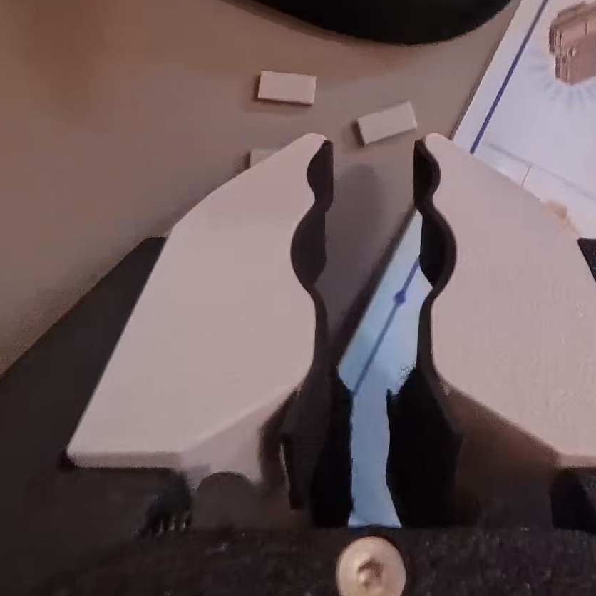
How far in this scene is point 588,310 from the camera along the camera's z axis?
79 mm

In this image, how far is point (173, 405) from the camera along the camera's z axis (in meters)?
0.076

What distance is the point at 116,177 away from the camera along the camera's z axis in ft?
0.550

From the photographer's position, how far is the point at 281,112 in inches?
6.33

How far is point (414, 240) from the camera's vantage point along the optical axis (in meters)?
0.158

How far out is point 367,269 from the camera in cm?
16.1

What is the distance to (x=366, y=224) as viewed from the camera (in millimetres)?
160

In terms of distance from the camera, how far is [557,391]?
71mm

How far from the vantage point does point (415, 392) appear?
15.8 cm
